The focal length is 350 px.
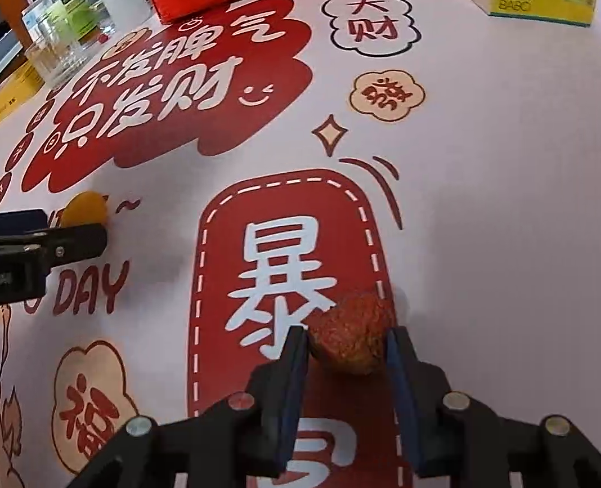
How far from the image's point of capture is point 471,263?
140mm

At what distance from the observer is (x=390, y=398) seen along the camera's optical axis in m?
0.12

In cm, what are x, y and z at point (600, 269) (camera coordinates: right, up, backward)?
(14.5, -1.2, -12.0)

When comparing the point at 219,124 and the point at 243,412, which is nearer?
the point at 243,412

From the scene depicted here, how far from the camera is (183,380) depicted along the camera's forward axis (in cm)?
14.6

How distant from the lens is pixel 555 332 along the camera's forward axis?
0.12 metres

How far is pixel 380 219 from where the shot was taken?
161 millimetres

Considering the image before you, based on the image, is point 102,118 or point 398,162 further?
point 102,118

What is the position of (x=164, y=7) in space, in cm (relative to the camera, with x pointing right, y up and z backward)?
(-18.6, 29.8, -33.9)

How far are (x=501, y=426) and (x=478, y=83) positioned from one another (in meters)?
0.22

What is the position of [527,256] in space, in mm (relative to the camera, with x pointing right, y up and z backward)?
(104, -6, -135)

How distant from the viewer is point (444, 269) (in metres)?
0.14

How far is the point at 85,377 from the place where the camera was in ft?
0.52

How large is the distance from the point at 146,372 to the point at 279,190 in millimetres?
118

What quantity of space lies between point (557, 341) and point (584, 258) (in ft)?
0.16

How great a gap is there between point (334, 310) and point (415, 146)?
108 mm

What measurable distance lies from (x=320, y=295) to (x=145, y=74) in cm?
30.6

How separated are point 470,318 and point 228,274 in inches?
4.48

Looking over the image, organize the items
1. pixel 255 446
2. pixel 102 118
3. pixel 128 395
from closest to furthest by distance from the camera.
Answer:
pixel 255 446 → pixel 128 395 → pixel 102 118

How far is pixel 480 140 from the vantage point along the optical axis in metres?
0.17

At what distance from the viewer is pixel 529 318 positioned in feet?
0.40

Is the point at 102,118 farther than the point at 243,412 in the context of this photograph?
Yes

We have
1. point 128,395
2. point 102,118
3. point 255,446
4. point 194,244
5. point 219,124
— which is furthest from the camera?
point 102,118
